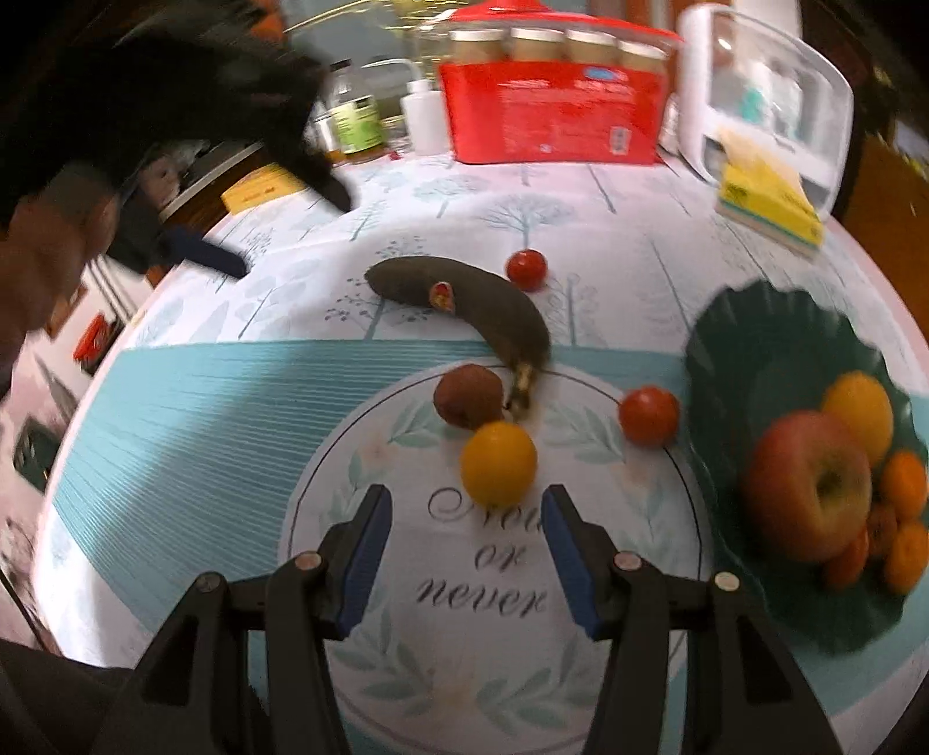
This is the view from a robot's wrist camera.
**Suppose the white squeeze bottle located at [424, 105] and the banana were aligned directly in front of the lens, one behind the other. Which would be hidden, the banana or the white squeeze bottle located at [424, 105]?**
the white squeeze bottle

**If this photo were mirrored left to right, would the part of the green plate located at [766, 352] end up on the left half?**
yes

